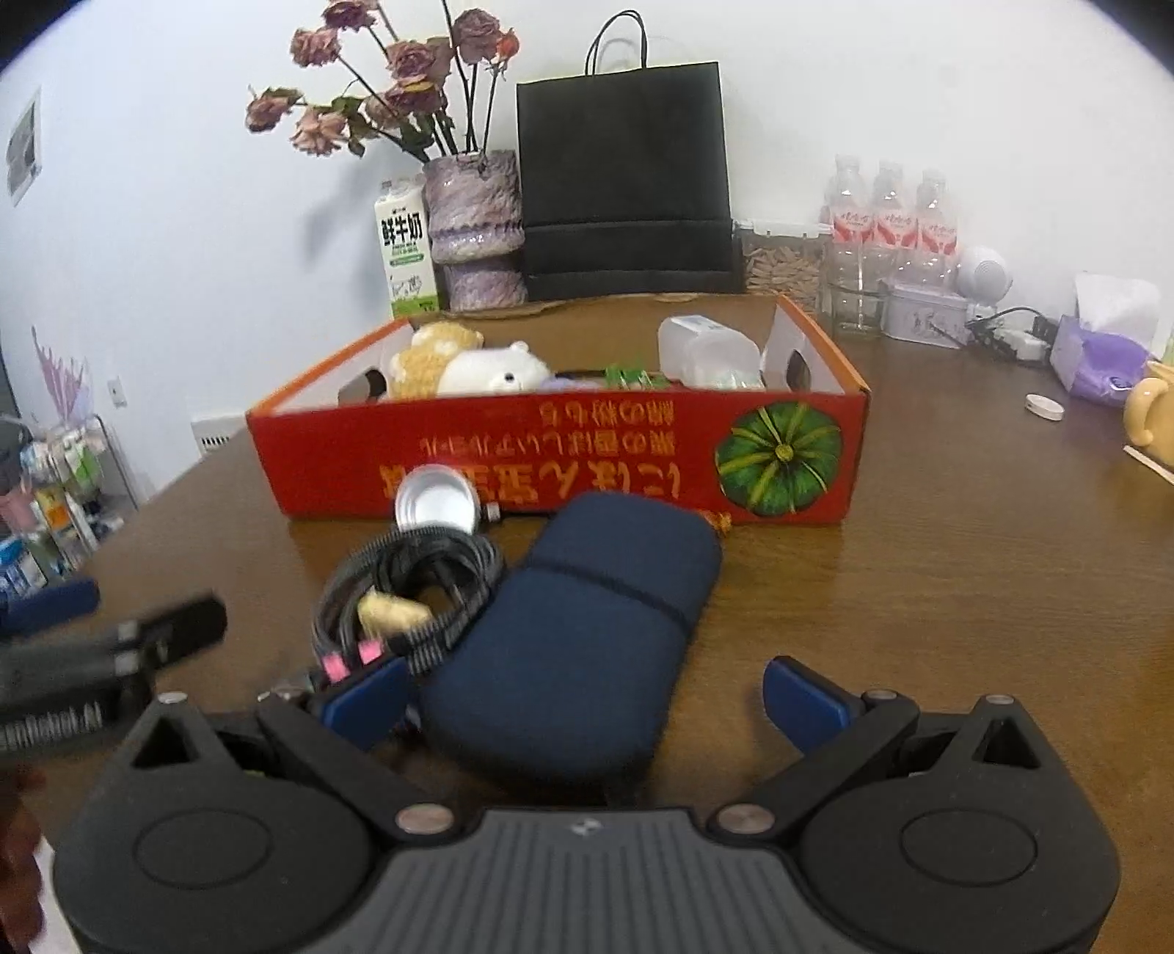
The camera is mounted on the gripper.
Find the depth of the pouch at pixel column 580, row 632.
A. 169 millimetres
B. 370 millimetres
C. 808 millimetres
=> A
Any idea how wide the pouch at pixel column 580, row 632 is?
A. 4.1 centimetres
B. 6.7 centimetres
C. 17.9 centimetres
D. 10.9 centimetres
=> B
